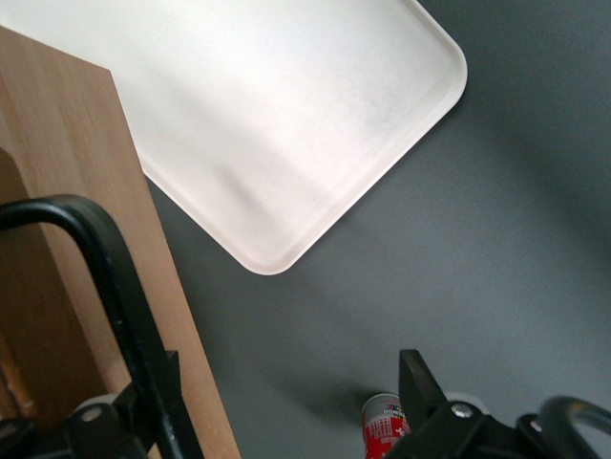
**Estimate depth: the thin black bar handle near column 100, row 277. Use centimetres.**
Around 9.7 centimetres.

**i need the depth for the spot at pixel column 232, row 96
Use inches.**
13.0 inches from the camera.

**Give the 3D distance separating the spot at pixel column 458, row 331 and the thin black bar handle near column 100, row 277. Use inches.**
Best guess: 13.7 inches.

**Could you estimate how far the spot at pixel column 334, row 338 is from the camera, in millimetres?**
It's 380 millimetres away.

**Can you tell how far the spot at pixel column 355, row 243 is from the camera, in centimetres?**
35.4 centimetres or so.

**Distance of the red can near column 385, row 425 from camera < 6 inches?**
no

